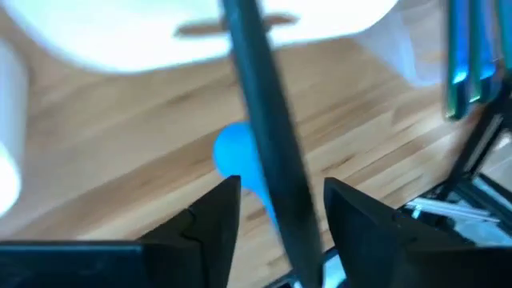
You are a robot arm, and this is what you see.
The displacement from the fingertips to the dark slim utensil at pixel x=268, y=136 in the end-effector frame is 0.7 cm left, 2.9 cm up and 1.4 cm back.
